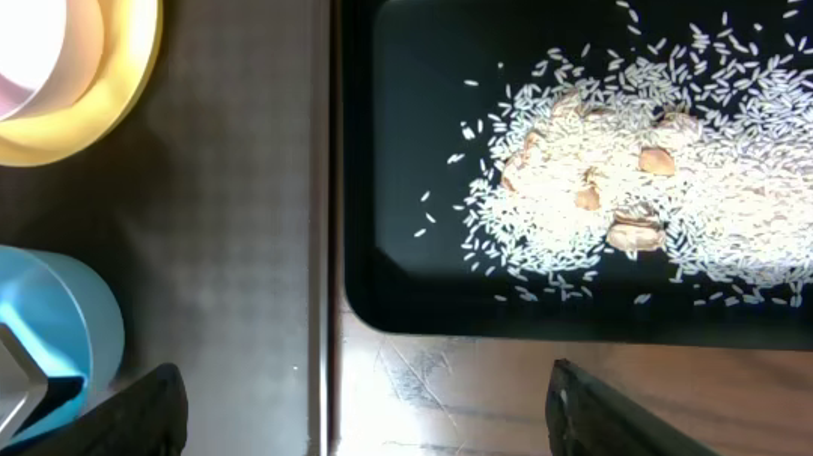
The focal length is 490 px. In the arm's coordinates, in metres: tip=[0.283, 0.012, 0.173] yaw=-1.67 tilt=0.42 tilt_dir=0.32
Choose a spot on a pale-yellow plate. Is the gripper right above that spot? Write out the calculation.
Pale-yellow plate: at (27, 140)
Going straight down, the gripper lands at: (416, 275)
Error right in the picture ~ -0.245 m
Error up in the picture ~ 0.077 m
Picture right, in the arm's axes = (cos(yaw), sin(yaw)) = (cos(-1.67), sin(-1.67)) = (-0.099, -0.995)
Picture up, in the arm's axes = (-sin(yaw), cos(yaw)) = (0.995, -0.099)
Move = error right * picture right + error up * picture up = -0.245 * (-0.099, -0.995) + 0.077 * (0.995, -0.099) = (0.101, 0.236) m
New position = tip + move = (0.283, 0.012) + (0.101, 0.236) = (0.384, 0.248) m
Length of the move = sqrt(0.101**2 + 0.236**2) = 0.257 m
Lined up (within 0.02 m)? 0.257 >= 0.02, so no
